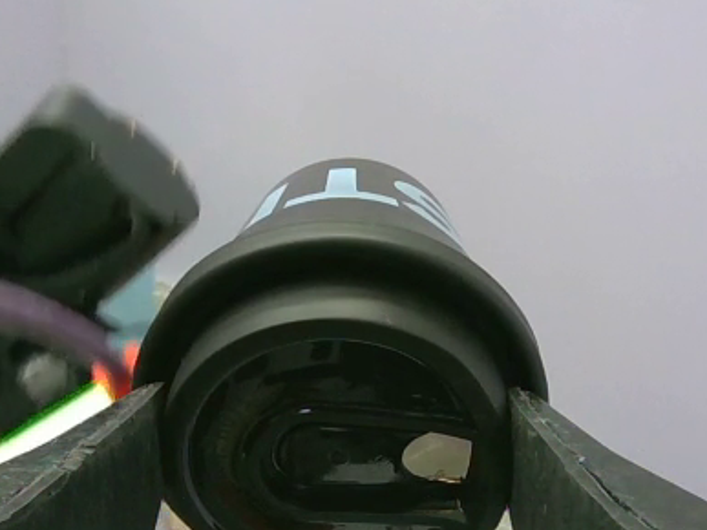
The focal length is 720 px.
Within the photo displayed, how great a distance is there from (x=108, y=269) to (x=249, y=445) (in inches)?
6.06

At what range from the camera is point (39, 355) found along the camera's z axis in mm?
272

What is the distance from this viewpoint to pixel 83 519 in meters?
0.10

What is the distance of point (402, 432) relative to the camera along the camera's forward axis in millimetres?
139

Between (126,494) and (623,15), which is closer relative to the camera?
(126,494)

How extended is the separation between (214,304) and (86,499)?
1.77 inches

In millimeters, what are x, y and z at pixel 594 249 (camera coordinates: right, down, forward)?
(239, -15, 714)

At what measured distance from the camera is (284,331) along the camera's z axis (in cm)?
12.5

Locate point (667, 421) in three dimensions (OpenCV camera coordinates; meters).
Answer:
(0.327, 0.163, 0.733)

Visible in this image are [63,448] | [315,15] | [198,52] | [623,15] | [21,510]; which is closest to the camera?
[21,510]

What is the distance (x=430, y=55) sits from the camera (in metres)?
0.74

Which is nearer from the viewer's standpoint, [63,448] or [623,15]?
[63,448]

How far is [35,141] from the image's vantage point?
25.1 centimetres

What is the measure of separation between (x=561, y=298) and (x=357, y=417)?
0.65 meters

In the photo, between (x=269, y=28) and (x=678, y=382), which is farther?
(x=269, y=28)

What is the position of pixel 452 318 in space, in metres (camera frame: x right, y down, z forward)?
(0.018, 0.010, 0.133)

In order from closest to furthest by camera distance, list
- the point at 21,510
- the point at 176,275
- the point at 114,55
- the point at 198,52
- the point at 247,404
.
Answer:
1. the point at 21,510
2. the point at 247,404
3. the point at 198,52
4. the point at 114,55
5. the point at 176,275

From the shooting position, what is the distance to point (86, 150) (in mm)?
253

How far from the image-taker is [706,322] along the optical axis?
2.228ft

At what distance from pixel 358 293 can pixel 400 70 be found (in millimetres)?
668

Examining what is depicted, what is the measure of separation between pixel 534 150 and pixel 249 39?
35.9cm

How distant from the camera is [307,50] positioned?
81.4 centimetres

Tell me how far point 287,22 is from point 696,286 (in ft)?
1.68
